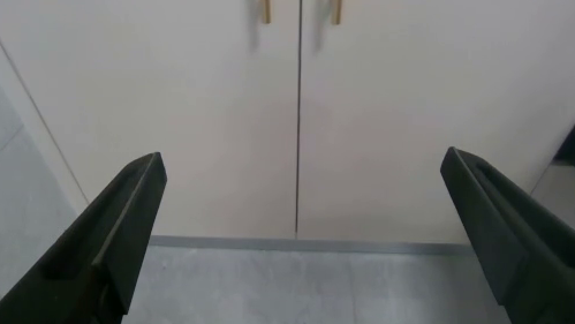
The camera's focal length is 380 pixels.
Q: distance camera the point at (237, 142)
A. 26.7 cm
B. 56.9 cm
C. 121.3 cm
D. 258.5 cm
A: B
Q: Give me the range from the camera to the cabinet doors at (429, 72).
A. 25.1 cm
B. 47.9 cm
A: B
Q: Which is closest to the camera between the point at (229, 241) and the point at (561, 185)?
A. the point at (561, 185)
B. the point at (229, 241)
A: A
